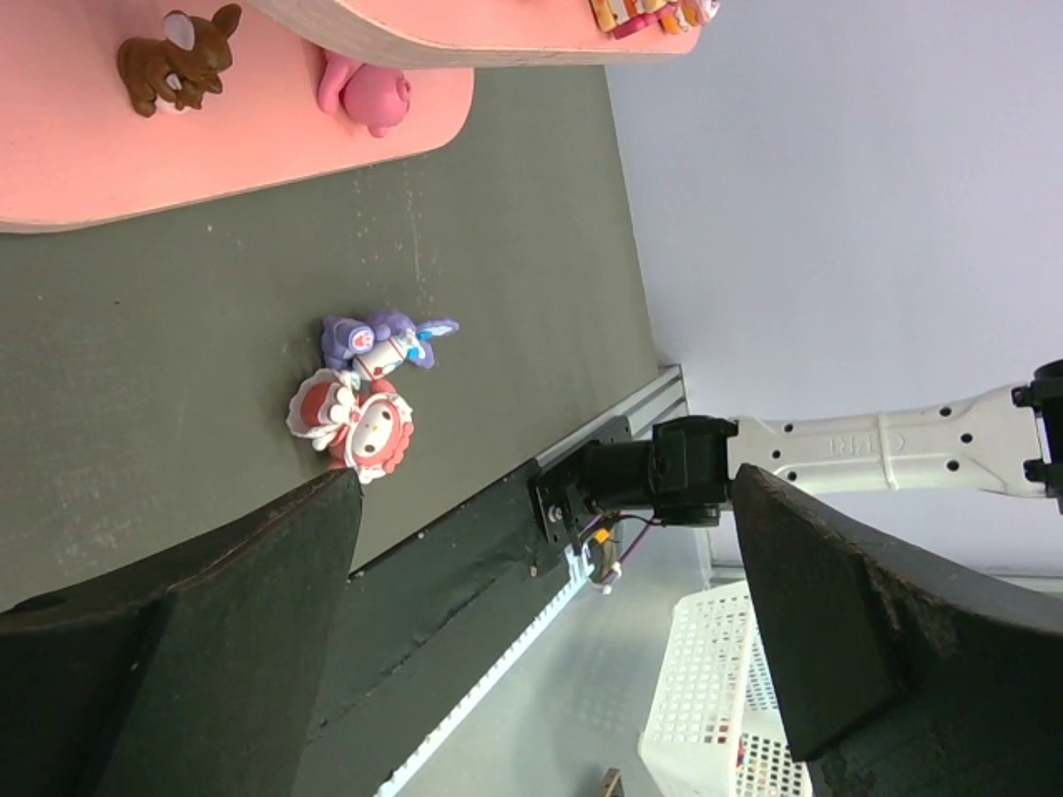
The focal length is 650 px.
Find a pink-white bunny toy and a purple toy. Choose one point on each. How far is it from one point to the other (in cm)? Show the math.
Pink-white bunny toy: at (374, 92), depth ≈ 33.1 cm
Purple toy: at (371, 347), depth ≈ 34.4 cm
Gap across the image ≈ 13.1 cm
Depth gap = 34.4 − 33.1 = 1.3 cm
Straight-line distance = √(gap across the image² + depth gap²) = √(13.1² + 1.3²) = 13.2 cm
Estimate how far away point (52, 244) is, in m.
0.248
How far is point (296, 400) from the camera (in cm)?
33.4
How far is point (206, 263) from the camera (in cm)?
30.3
